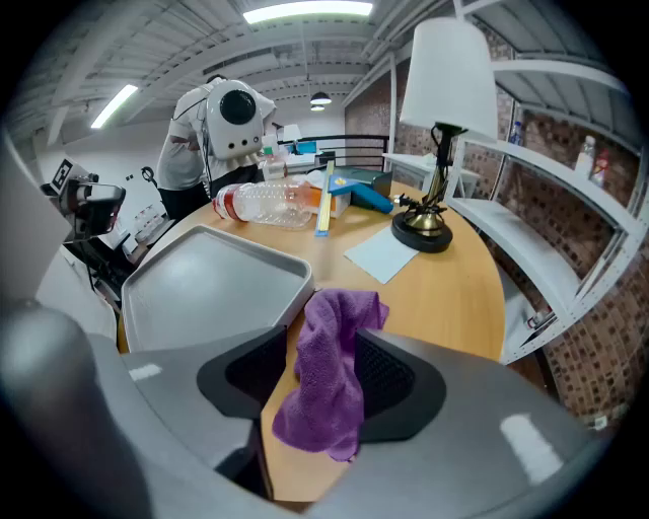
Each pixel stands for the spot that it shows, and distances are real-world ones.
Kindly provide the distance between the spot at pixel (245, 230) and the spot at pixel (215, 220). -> ~18.6 centimetres
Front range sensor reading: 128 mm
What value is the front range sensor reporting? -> The front range sensor is reporting 128 mm.
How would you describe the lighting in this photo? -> Bright indoor lighting
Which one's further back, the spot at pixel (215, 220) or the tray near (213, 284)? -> the spot at pixel (215, 220)
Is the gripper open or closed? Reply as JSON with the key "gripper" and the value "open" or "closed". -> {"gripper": "closed"}
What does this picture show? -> A fisheye view from a gripper shows a purple cloth held over a round wooden table with a metal tray, a lamp and a plastic bottle, while a person stands behind it.
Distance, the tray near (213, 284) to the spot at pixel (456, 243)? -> ~46.3 centimetres
